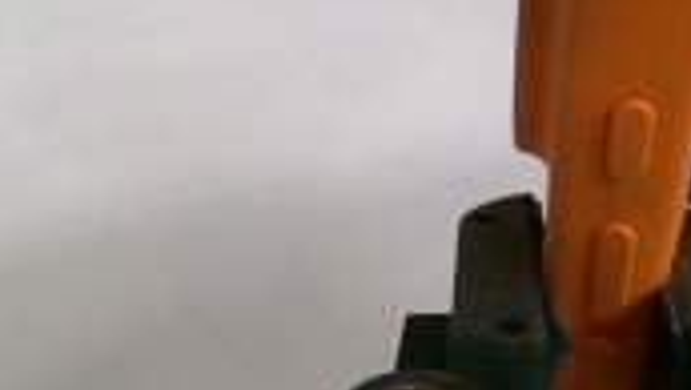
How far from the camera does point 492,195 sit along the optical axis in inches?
12.75

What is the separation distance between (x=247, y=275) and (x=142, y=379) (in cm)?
4.4

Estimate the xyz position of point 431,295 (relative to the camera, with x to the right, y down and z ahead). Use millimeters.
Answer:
(28, 32, 279)

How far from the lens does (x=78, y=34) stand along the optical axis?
0.916 feet

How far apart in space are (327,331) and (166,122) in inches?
3.07

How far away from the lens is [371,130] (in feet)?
1.027

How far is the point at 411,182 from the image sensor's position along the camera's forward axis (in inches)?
12.06

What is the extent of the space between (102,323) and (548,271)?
0.516ft

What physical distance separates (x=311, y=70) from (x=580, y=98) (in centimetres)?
24.3

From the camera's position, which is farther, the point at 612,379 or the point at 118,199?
the point at 118,199

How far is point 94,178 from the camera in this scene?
0.251 metres

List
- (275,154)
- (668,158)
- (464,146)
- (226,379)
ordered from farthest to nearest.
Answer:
(464,146) → (275,154) → (226,379) → (668,158)

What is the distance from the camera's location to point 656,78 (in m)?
0.076

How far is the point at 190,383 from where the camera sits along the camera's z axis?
0.225m

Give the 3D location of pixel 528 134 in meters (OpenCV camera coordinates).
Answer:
(0.020, -0.007, 0.093)

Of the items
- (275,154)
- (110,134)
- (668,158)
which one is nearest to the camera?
(668,158)

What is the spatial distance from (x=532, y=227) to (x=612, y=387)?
24mm

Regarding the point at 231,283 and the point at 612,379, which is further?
the point at 231,283

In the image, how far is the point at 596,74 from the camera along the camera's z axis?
7.7 centimetres

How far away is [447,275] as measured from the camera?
0.944ft

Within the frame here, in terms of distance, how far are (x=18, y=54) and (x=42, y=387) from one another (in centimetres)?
10.1

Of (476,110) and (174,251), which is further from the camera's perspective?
(476,110)

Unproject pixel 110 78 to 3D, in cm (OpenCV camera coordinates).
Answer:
(-6.6, -3.3, 27.5)
